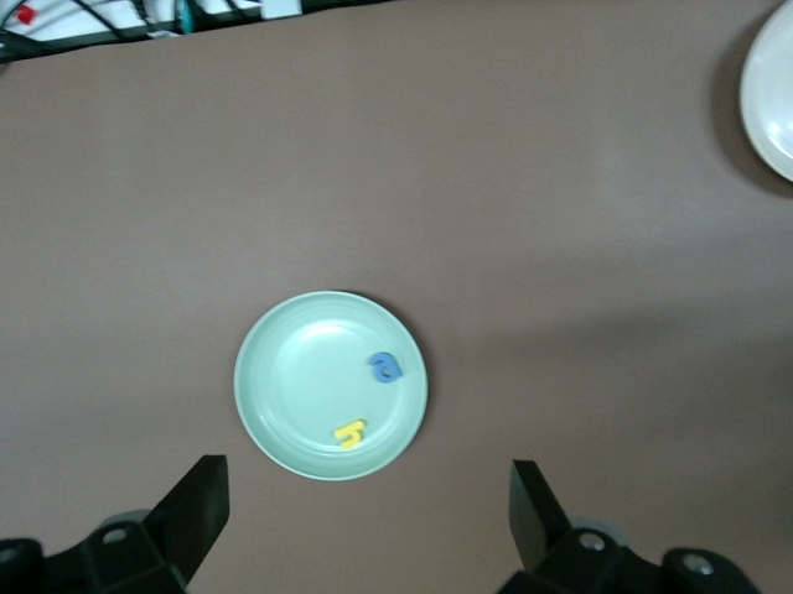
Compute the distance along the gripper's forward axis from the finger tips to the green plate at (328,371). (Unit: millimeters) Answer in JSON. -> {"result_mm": 351}
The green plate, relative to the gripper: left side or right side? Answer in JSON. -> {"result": "left"}
